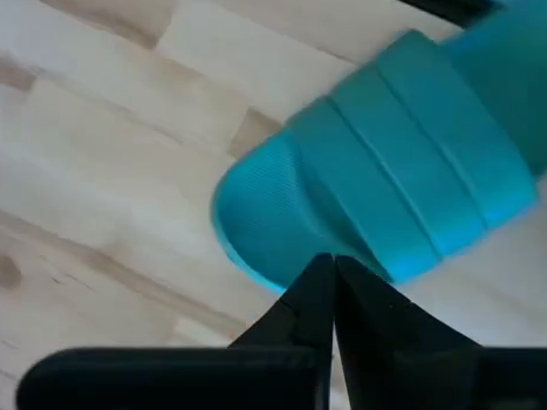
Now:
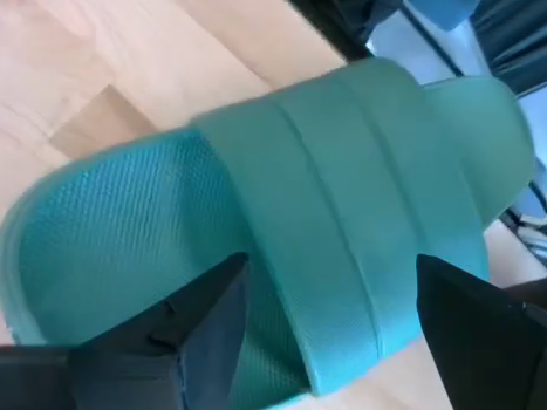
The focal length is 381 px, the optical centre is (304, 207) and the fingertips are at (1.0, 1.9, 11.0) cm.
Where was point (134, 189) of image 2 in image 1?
[271, 170]
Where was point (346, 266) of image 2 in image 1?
[392, 194]
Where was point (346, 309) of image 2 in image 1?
[397, 226]
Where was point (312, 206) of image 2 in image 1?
[362, 161]
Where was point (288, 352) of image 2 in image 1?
[369, 253]
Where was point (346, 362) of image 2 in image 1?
[410, 263]
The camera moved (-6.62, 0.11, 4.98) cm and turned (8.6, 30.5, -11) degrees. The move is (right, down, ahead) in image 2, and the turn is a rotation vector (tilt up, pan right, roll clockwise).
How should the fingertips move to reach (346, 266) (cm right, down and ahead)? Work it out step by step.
Match in image 1: (392, 194)
Lens distortion: small
With the camera's turn undone = (392, 194) rotated by (-8.6, -30.5, 11) degrees = (180, 250)
Parallax in x = 180 - 346 = -166 px
Pixels from centre = 180 - 304 = -124 px
Depth = (focal length · move right - pixels from centre · move ahead) / parallax = (381 · (-6.62) - (-124) · 4.98) / (-166) = (-2522.22 - (-617.52)) / (-166) = -1904.7 / (-166) = 11.5 cm
Right of the camera = (x - centre x) · depth / focal length = (346 - 304) · 11.5 / 381 = 1.3 cm
Down from the camera = (y - centre y) · depth / focal length = (266 - 207) · 11.5 / 381 = 1.8 cm
From the fingertips = (right, down, depth) - fingertips = (1.3, 1.8, 11.5) - (1.0, 1.9, 11.0) = (0.3, -0.1, 0.5) cm
Between the fingers? yes
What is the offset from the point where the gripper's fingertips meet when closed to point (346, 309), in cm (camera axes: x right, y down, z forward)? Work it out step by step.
Match in image 1: (397, 226)
Lens distortion: small
With the camera's turn undone = (397, 226) rotated by (-8.6, -30.5, 11) degrees = (178, 284)
Parallax in x = 178 - 346 = -168 px
Pixels from centre = 178 - 304 = -126 px
Depth = (focal length · move right - pixels from centre · move ahead) / parallax = (381 · (-6.62) - (-126) · 4.98) / (-168) = (-2522.22 - (-627.48)) / (-168) = -1894.74 / (-168) = 11.3 cm
Right of the camera = (x - centre x) · depth / focal length = (346 - 304) · 11.3 / 381 = 1.2 cm
Down from the camera = (y - centre y) · depth / focal length = (309 - 207) · 11.3 / 381 = 3.0 cm
From the fingertips = (right, down, depth) - fingertips = (1.2, 3.0, 11.3) - (1.0, 1.9, 11.0) = (0.2, 1.1, 0.3) cm
Between the fingers? maybe
